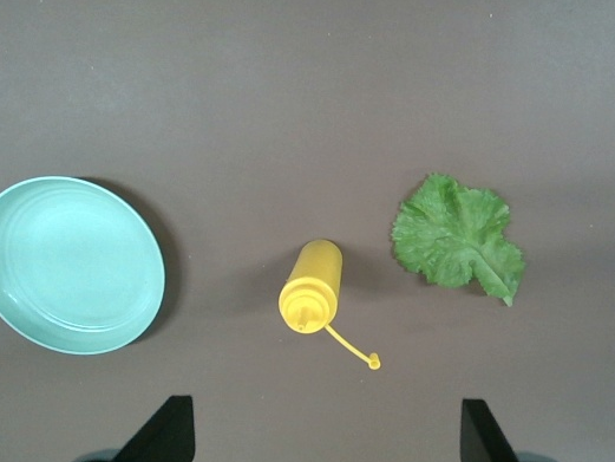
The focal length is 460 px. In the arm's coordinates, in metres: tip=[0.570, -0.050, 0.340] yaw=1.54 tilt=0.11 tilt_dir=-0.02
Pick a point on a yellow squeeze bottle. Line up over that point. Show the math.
Yellow squeeze bottle: pixel (307, 303)
Going straight down, the gripper lands at: (347, 226)
Offset right in the picture: about -0.029 m
Offset up in the picture: about -0.031 m
Picture right, in the arm's axes = (cos(yaw), sin(yaw)) = (cos(1.54), sin(1.54)) = (0.031, 1.000)
Picture up, in the arm's axes = (-sin(yaw), cos(yaw)) = (-1.000, 0.031)
Move = offset right * picture right + offset up * picture up = -0.029 * (0.031, 1.000) + (-0.031) * (-1.000, 0.031) = (0.030, -0.030) m
New position = tip + move = (0.570, -0.050) + (0.030, -0.030) = (0.600, -0.080) m
Length of the move = sqrt(0.030^2 + (-0.030)^2) = 0.042 m
Lined up before moving (within 0.02 m)? 0.042 >= 0.02, so no
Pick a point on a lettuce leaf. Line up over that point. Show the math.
Lettuce leaf: pixel (449, 240)
Going straight down, the gripper lands at: (347, 226)
Offset right in the picture: about 0.109 m
Offset up in the picture: about -0.015 m
Picture right, in the arm's axes = (cos(yaw), sin(yaw)) = (cos(1.54), sin(1.54)) = (0.031, 1.000)
Picture up, in the arm's axes = (-sin(yaw), cos(yaw)) = (-1.000, 0.031)
Move = offset right * picture right + offset up * picture up = 0.109 * (0.031, 1.000) + (-0.015) * (-1.000, 0.031) = (0.018, 0.109) m
New position = tip + move = (0.570, -0.050) + (0.018, 0.109) = (0.588, 0.059) m
Length of the move = sqrt(0.018^2 + 0.109^2) = 0.110 m
Lined up before moving (within 0.02 m)? 0.110 >= 0.02, so no
